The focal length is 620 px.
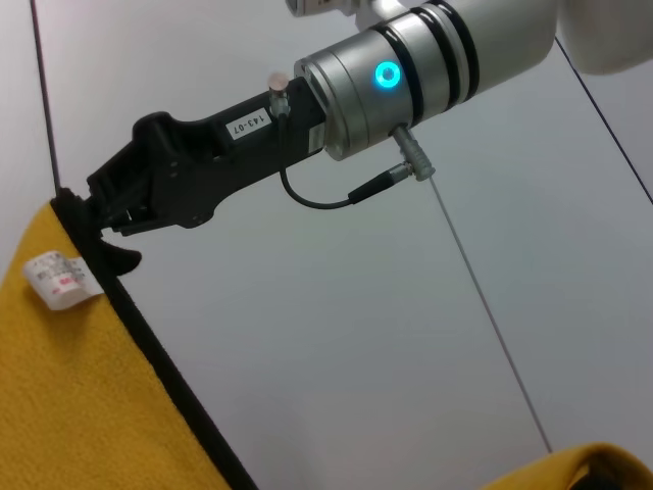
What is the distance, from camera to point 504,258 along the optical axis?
62.3cm

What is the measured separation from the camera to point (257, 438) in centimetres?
47.3

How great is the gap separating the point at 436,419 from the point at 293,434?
131 mm

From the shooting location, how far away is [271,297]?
20.15 inches

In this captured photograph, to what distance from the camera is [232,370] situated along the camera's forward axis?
476mm

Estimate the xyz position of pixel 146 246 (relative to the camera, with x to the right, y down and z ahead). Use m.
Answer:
(-0.136, -0.001, 0.490)

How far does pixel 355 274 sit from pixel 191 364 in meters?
0.167

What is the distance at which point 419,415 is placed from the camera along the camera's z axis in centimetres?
53.3

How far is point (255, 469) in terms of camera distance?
0.464 meters

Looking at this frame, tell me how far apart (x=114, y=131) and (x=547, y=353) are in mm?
436

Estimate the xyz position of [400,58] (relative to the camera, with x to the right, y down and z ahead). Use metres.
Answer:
(0.042, -0.098, 0.323)

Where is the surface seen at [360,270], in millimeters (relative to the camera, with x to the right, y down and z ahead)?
(37, 20, 553)

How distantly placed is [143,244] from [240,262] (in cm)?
7.8

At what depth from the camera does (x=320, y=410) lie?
503 millimetres

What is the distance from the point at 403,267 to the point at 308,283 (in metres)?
0.098

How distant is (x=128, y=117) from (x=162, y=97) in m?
0.039

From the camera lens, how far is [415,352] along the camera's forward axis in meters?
0.550

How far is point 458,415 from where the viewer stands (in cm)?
54.4
